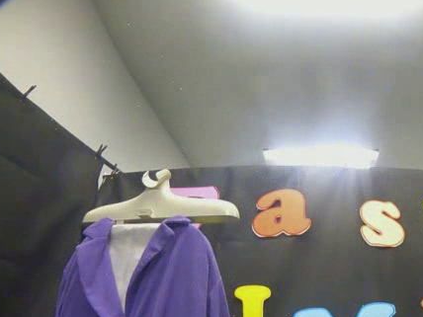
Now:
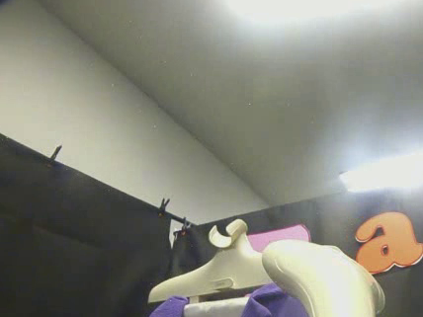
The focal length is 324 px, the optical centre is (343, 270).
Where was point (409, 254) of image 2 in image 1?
[297, 225]
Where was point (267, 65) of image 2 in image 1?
[233, 38]
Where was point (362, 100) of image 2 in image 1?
[306, 86]
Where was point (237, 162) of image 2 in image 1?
[174, 121]
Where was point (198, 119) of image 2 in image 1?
[153, 75]
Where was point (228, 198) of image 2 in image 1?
[157, 153]
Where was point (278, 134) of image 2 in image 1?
[220, 103]
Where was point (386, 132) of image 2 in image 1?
[319, 120]
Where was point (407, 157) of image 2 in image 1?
[332, 146]
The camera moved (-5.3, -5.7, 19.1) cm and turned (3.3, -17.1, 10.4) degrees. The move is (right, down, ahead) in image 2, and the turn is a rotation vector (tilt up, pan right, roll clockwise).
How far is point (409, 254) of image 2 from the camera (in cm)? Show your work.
Match in image 1: (297, 225)
Lens distortion: too large to triangulate
Estimated depth ≈ 106.0 cm
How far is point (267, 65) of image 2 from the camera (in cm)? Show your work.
Match in image 1: (233, 38)
Lens distortion: too large to triangulate
Estimated depth ≈ 185.5 cm
